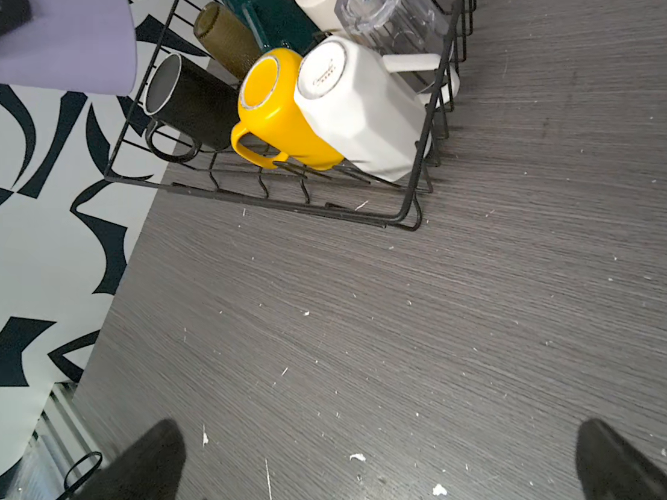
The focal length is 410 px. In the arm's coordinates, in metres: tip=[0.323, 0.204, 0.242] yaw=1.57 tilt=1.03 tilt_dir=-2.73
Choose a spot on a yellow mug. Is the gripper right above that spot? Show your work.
Yellow mug: at (272, 119)
Going straight down, the gripper lands at: (578, 422)
Gap right in the image ≈ -0.180 m
Gap up in the image ≈ 0.215 m
Image right, in the arm's axes = (cos(yaw), sin(yaw)) = (cos(1.57), sin(1.57)) = (0.001, 1.000)
Image up, in the arm's axes = (-sin(yaw), cos(yaw)) = (-1.000, 0.001)
Move = gap right * image right + gap up * image up = -0.180 * (0.001, 1.000) + 0.215 * (-1.000, 0.001) = (-0.215, -0.180) m
Goal = tip + move = (0.323, 0.204) + (-0.215, -0.180) = (0.108, 0.024) m
Distance to move = sqrt((-0.215)^2 + (-0.180)^2) = 0.280 m
Lined up (within 0.02 m)? 0.280 >= 0.02, so no
